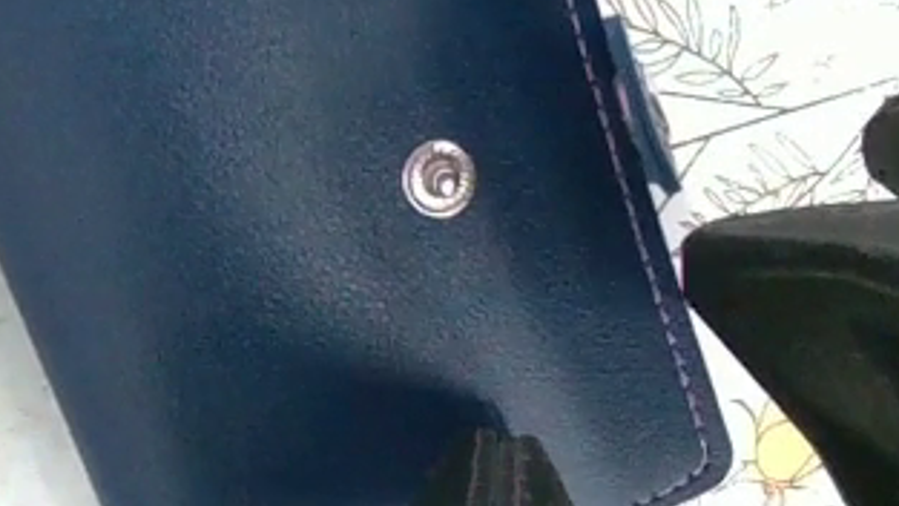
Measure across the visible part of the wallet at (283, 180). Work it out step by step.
Actual span ≈ 7.6 cm
Edges: (6, 279), (626, 58)
Span in the image = sqrt((626 - 6)^2 + (279 - 58)^2) = 658 px
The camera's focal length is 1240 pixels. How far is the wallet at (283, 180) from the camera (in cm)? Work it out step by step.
Depth = focal length * actual span / span in the image = 1240 * 7.6 / 658 = 14.3 cm
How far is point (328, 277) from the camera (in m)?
0.140
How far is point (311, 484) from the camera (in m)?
0.144
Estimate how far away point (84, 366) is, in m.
0.139
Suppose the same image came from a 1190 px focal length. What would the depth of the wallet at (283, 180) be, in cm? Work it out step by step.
Depth = focal length * actual span / span in the image = 1190 * 7.6 / 658 = 13.7 cm
